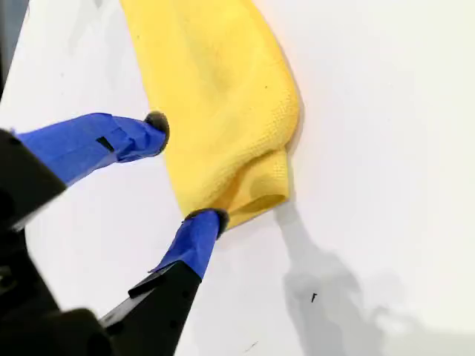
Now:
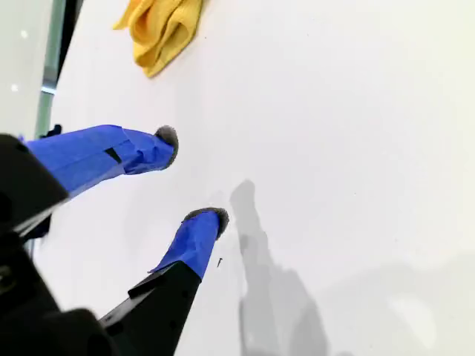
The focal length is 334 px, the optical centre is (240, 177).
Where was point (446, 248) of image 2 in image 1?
out of view
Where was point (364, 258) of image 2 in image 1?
out of view
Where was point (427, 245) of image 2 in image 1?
out of view
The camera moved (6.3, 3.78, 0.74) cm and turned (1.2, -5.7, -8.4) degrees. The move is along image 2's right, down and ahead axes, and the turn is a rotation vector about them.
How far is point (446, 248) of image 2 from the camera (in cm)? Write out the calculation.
Match in image 1: out of view, so can't triangulate
Depth ≈ 10.0 cm
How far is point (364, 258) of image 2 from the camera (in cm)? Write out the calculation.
Match in image 1: out of view, so can't triangulate
Depth ≈ 11.9 cm
